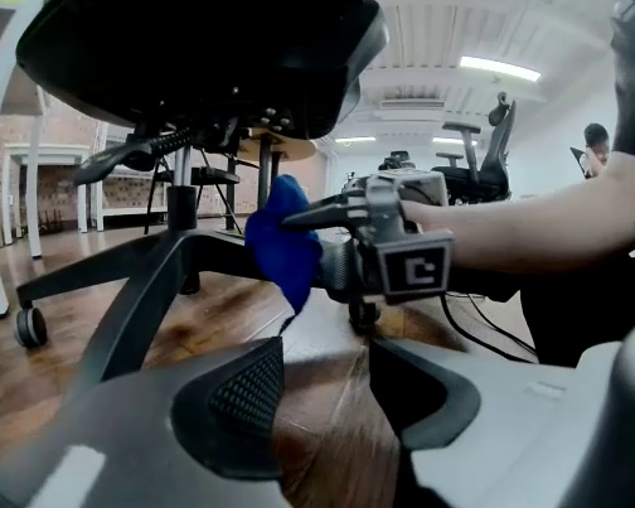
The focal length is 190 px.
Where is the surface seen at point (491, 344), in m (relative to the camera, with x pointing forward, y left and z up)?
(0.256, -0.318, -0.173)

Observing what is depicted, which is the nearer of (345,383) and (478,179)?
(345,383)

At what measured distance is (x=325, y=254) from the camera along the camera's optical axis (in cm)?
22.4

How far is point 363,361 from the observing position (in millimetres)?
256

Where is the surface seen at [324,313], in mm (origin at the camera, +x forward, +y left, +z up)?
(389, -14, -124)

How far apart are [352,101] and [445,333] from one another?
0.475 meters

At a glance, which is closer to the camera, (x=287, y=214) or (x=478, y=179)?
(x=287, y=214)

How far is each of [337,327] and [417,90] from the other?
4885 millimetres

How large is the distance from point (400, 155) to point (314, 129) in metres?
3.061

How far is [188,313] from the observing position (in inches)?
13.26

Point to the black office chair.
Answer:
[199,23]

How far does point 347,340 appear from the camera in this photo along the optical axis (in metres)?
0.303

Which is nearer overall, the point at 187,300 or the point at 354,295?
the point at 354,295

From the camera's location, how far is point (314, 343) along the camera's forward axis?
0.295 meters

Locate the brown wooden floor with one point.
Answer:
[337, 477]

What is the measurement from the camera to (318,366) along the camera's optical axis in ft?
0.812

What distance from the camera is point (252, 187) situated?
11.630 feet

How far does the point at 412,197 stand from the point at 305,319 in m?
0.286

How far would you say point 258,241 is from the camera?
0.221 metres
